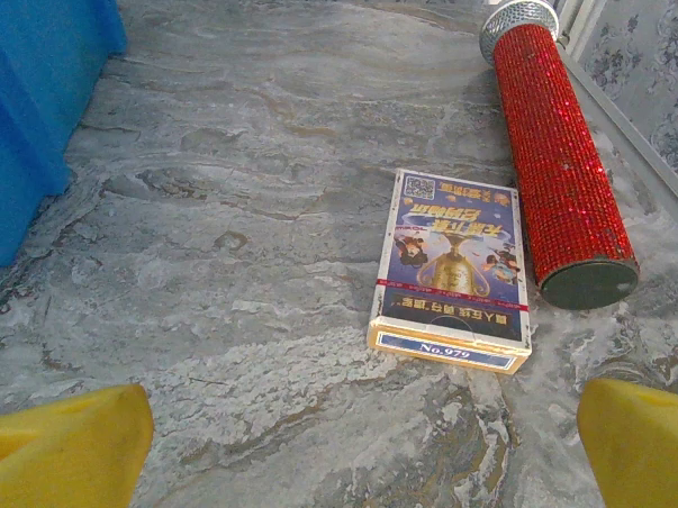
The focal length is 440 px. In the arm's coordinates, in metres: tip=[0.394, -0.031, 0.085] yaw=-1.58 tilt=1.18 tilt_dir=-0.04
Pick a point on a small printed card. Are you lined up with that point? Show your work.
Small printed card: at (451, 293)
Spot straight below the gripper: (352, 485)
Gap right in the picture ≈ 0.037 m
Gap up in the picture ≈ 0.062 m
Picture right, in the arm's axes = (cos(yaw), sin(yaw)) = (cos(-1.58), sin(-1.58)) = (-0.009, -1.000)
Picture up, in the arm's axes = (-sin(yaw), cos(yaw)) = (1.000, -0.009)
Move = gap right * picture right + gap up * picture up = 0.037 * (-0.009, -1.000) + 0.062 * (1.000, -0.009) = (0.062, -0.038) m
Target = tip + move = (0.394, -0.031) + (0.062, -0.038) = (0.456, -0.069) m
Distance to move = sqrt(0.062^2 + (-0.038)^2) = 0.073 m
Lined up (within 0.02 m)? 0.073 >= 0.02, so no
